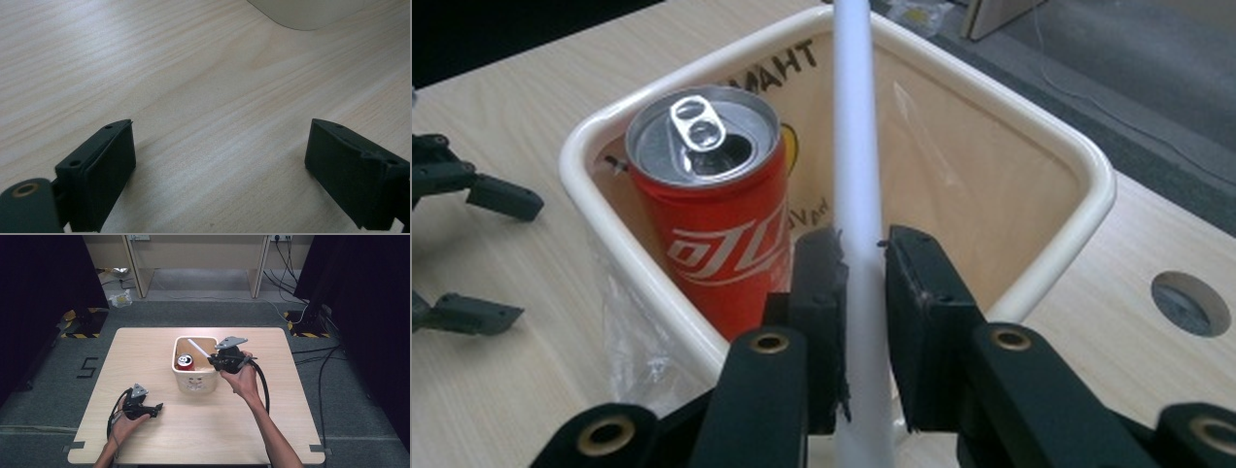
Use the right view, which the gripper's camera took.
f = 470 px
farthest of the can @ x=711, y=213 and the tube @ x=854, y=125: the can
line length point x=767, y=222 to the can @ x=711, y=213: 2.4 centimeters
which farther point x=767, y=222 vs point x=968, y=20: point x=968, y=20
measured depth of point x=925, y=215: 26.3 centimeters
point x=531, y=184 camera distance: 34.3 centimeters
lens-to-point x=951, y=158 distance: 23.0 centimeters
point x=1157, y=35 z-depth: 176.2 centimeters
